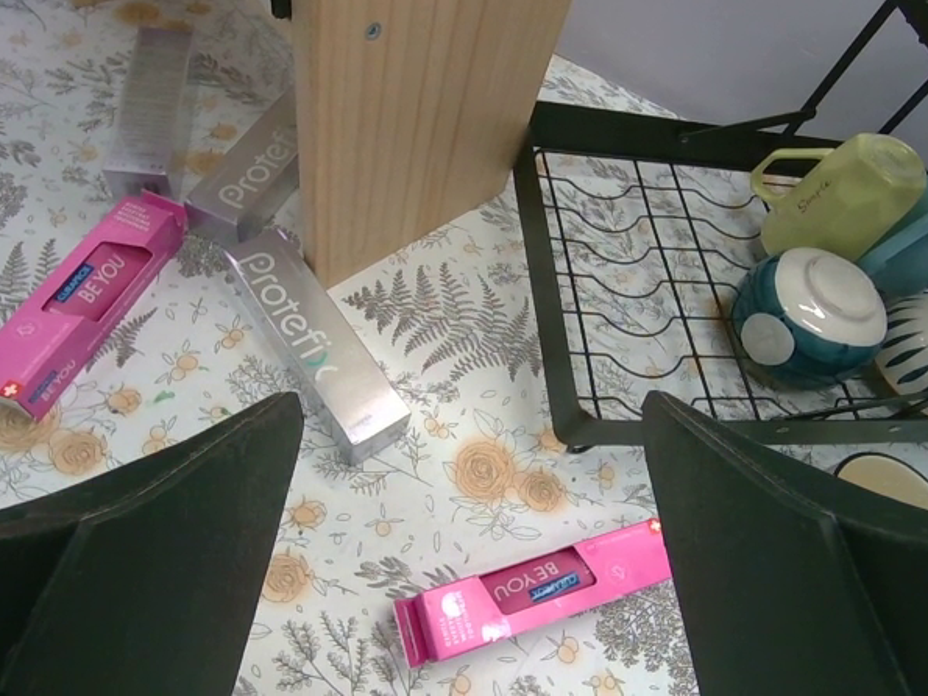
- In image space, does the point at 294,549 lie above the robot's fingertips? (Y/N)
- N.
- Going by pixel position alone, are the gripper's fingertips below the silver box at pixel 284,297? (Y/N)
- Y.
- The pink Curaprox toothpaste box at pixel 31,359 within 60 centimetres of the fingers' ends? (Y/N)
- Y.
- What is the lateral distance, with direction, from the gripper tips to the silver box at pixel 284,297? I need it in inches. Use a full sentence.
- The left-right offset of the silver box at pixel 284,297 with respect to the end effector is 5.0 inches to the left.
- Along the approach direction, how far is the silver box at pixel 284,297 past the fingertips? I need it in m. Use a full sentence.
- The forward distance from the fingertips along the tool axis to the silver box at pixel 284,297 is 0.197 metres.
